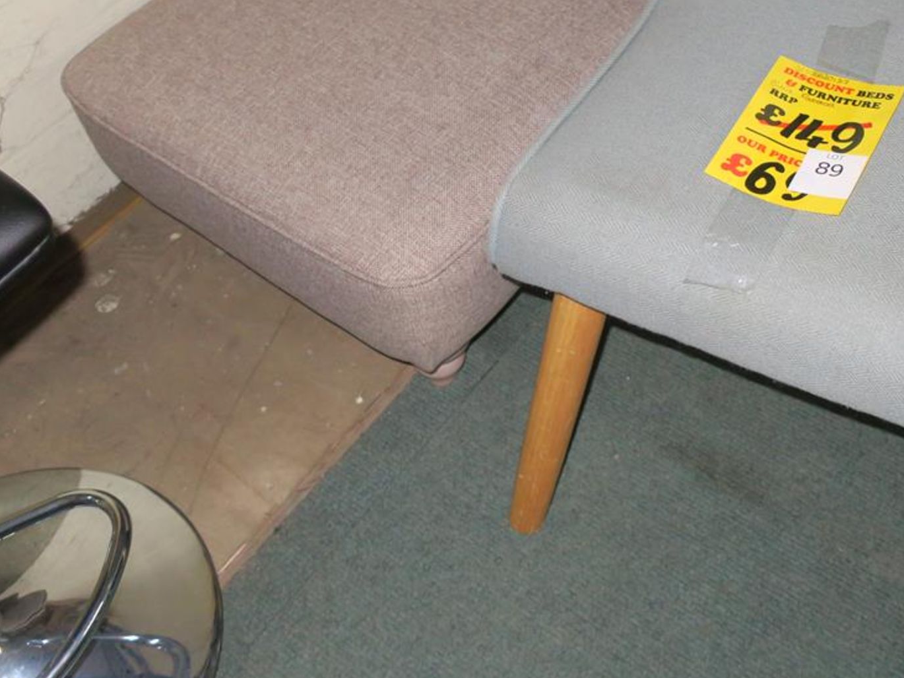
Operator: what depth is the clear tape on fabric at
Report lengths in feet.
Robot: Maybe 3.6 feet.
Operator: Is the spot at (169, 512) out past 10 feet from the camera? (yes/no)
Robot: No
Operator: What's the 3D distance the grey upholstered footstool near (897, 247) to the beige fabric footstool near (362, 91)? Report lengths in feet.
Robot: 1.5 feet or so.
Operator: What distance separates the spot at (266, 157) from the piece of white paper near (828, 173)? Report lengths in feet.
Robot: It comes to 1.5 feet.
Operator: Can you measure the clear tape on fabric near (756, 216) to the spot at (295, 162)? Report lengths in feet.
Robot: Roughly 1.3 feet in a straight line.
